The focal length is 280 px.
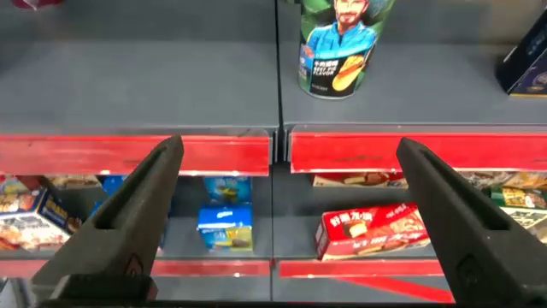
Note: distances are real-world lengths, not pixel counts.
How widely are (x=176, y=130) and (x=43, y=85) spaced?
15.8cm

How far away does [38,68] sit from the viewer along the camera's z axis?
0.990 feet

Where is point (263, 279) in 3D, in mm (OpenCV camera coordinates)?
(-21, 286, 632)

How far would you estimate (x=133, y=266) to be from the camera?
7.9 centimetres

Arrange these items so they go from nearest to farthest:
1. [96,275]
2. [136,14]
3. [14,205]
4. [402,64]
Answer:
1. [96,275]
2. [402,64]
3. [136,14]
4. [14,205]

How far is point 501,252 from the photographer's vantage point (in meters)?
0.070

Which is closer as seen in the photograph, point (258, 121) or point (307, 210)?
point (258, 121)

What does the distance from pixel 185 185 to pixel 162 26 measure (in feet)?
1.255

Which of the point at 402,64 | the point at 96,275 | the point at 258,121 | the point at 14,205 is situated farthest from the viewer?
the point at 14,205

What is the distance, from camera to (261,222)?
1.998ft

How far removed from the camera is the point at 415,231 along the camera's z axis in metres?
0.499

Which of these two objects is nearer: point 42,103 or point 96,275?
point 96,275

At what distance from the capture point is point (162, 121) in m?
0.261

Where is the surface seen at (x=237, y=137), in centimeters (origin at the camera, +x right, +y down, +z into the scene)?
(-3.2, -1.4, 25.5)

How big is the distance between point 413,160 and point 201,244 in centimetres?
53.2

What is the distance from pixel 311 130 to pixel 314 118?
12mm

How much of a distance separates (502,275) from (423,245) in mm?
576

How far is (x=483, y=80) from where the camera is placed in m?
0.289

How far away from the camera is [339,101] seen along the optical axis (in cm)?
27.2

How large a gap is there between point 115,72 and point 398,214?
1.608 ft

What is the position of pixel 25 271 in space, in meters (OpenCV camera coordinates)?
(-0.515, 0.247, 0.578)

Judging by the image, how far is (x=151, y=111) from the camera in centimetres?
26.8
